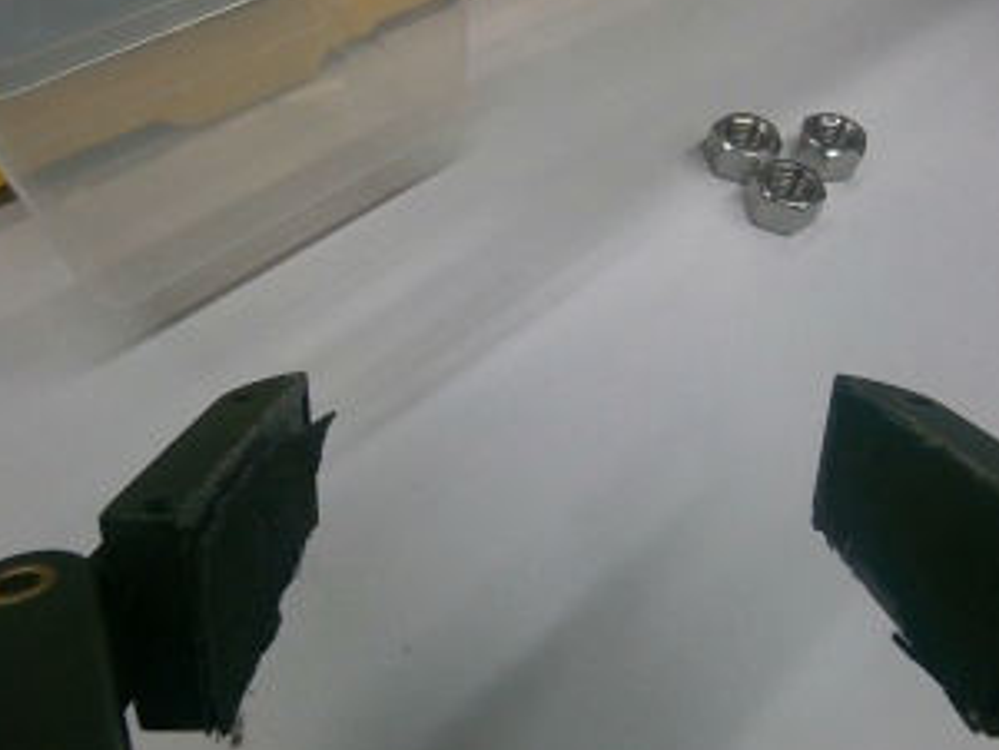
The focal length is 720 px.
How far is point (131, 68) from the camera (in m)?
0.148
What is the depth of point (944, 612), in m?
0.078
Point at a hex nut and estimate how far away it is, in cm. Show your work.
Pixel: (828, 150)
Edges: (802, 138), (862, 158)
Size in the image = √((862 - 802)² + (158 - 138)²) = 63 px
Actual size ≈ 2.1 cm
Distance = focal length × actual size / size in the image = 720 × 2.1 / 63 = 24.0 cm
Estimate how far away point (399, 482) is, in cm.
18.2
